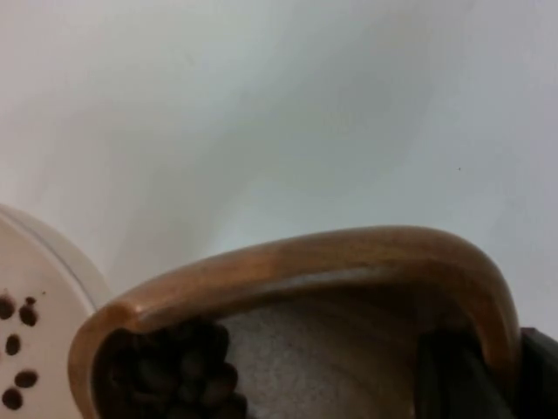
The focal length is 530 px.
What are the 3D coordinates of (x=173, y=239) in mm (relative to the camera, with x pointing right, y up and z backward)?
(-64, -9, -324)

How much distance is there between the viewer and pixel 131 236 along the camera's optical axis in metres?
0.324

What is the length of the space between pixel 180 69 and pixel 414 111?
14.4 cm

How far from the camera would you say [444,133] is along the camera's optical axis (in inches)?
12.61

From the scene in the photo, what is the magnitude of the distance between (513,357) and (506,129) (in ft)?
0.793

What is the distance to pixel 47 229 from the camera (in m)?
0.325

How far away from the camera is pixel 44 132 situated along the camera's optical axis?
328 mm

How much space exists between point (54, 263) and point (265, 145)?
0.144 meters

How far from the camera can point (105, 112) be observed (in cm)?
32.7

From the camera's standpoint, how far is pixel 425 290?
0.384ft

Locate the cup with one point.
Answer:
[296,287]

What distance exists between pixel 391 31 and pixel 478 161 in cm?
9.4

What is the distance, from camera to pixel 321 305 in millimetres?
129

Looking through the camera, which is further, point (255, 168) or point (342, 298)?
point (255, 168)

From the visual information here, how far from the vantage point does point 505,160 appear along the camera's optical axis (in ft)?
1.046

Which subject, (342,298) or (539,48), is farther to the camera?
(539,48)

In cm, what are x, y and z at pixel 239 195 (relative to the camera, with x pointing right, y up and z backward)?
(-2.4, 1.8, -32.3)
